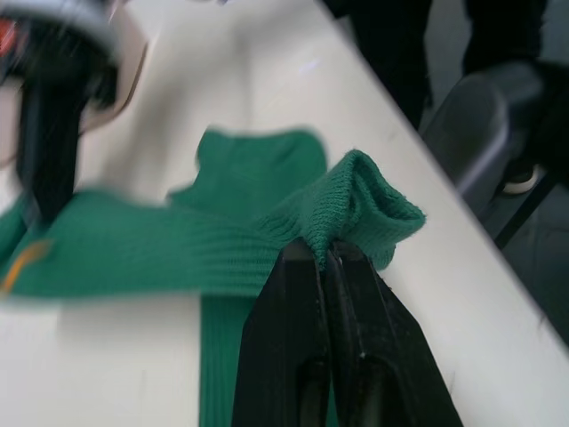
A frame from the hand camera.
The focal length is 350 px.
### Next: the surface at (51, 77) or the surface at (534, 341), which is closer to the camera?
the surface at (534, 341)

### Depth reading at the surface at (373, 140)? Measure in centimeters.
20.4 centimetres

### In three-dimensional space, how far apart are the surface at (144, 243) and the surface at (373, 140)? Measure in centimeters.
13.5 centimetres

